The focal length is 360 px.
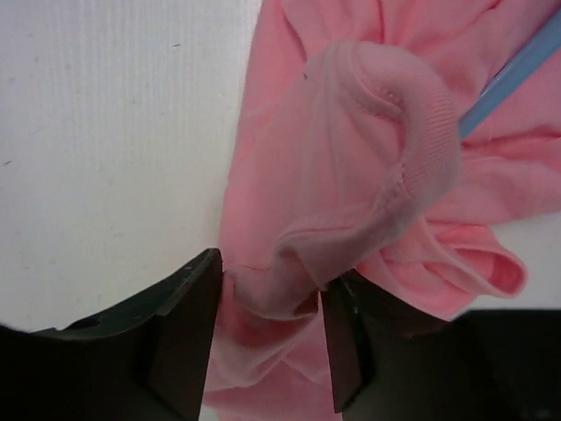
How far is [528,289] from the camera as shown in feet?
0.715

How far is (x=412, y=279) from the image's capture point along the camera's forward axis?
17.6 cm

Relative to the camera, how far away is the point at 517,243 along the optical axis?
0.213m

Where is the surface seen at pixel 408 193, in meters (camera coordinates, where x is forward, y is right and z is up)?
(0.104, 0.037, 0.005)

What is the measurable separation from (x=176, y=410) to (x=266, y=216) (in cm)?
8.0

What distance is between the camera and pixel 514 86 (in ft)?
0.506

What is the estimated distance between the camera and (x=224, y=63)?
0.670 ft

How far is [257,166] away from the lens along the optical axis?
6.36 inches

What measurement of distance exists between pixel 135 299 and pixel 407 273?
0.418ft

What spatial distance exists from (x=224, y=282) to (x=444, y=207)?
4.26 inches

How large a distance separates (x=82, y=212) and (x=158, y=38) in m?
0.114

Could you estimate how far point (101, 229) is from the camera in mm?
224

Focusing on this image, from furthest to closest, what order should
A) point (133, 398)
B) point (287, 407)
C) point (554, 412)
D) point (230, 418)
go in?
point (230, 418), point (287, 407), point (133, 398), point (554, 412)

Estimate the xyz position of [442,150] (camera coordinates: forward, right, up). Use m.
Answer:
(0.103, 0.046, 0.017)

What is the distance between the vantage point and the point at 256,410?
196 millimetres

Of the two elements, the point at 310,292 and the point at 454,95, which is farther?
the point at 454,95

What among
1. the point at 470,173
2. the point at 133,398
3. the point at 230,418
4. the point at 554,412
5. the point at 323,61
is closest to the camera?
the point at 554,412

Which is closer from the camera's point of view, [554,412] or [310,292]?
[554,412]

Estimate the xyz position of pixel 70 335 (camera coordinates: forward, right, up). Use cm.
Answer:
(6.4, -3.8, -2.2)

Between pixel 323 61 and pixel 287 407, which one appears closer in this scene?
pixel 323 61

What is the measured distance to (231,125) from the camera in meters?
0.210

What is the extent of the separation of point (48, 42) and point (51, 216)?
0.334 ft

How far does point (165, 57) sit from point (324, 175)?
5.35 inches
